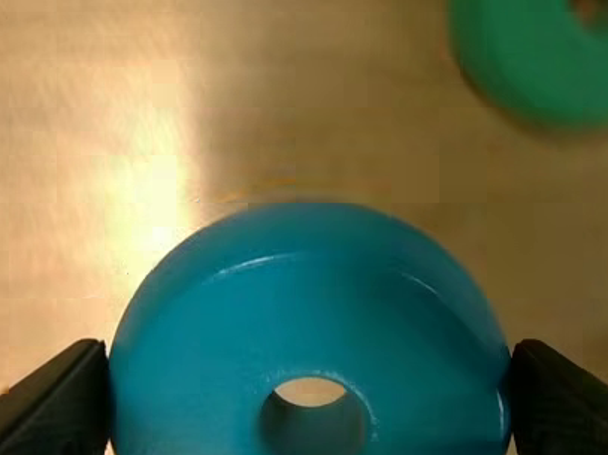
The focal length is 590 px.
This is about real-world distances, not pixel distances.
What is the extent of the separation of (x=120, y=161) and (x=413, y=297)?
9.3 cm

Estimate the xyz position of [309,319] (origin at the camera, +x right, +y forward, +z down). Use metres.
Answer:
(0.001, 0.081, 0.012)

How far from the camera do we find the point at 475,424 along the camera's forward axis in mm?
87

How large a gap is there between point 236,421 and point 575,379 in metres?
0.046

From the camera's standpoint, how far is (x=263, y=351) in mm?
82

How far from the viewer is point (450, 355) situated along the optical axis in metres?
0.084

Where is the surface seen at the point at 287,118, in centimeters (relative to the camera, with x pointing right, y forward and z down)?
(-0.4, 14.3, -2.7)

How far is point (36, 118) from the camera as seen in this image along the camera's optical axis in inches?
5.61

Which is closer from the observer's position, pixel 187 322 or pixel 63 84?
pixel 187 322

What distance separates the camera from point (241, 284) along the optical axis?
0.080 meters

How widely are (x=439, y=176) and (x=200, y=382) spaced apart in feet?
0.290

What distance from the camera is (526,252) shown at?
0.511 feet

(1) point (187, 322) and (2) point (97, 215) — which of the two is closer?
(1) point (187, 322)

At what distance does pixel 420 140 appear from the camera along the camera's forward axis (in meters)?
0.145

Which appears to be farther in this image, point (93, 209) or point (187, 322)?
point (93, 209)

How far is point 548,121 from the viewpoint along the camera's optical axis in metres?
0.130

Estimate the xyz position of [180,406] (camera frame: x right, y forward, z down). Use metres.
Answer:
(-0.018, 0.085, 0.025)

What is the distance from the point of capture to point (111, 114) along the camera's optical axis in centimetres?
14.2

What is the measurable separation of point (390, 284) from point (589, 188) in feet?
0.311

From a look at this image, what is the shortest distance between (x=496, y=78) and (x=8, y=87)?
0.379 feet
